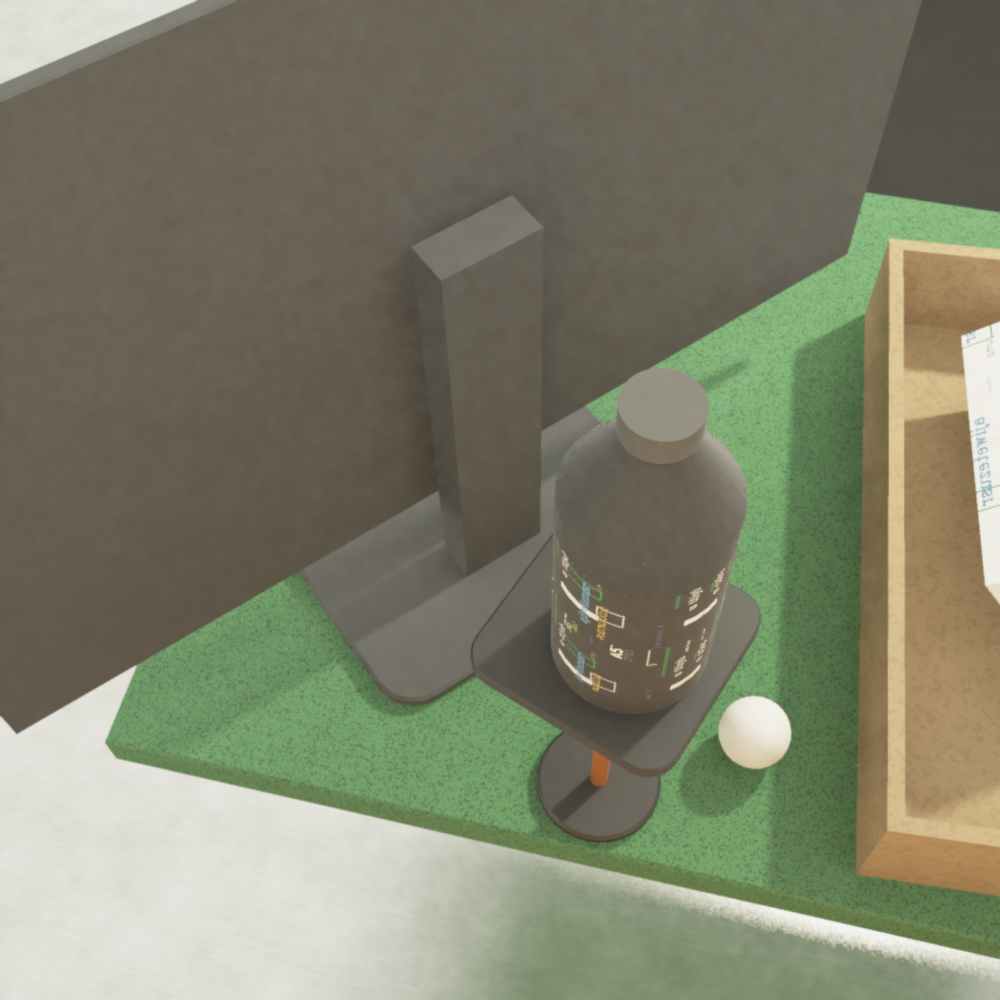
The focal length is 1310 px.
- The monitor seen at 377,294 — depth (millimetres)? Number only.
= 601
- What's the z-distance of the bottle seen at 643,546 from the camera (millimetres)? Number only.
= 453
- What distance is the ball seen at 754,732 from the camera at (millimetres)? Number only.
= 718
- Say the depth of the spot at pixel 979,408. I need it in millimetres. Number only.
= 790
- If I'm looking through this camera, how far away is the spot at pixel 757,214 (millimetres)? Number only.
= 750
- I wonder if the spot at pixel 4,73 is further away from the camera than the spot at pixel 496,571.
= Yes
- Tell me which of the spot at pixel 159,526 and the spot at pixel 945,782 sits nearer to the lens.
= spot at pixel 159,526
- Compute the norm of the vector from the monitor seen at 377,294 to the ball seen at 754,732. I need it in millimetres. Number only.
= 318
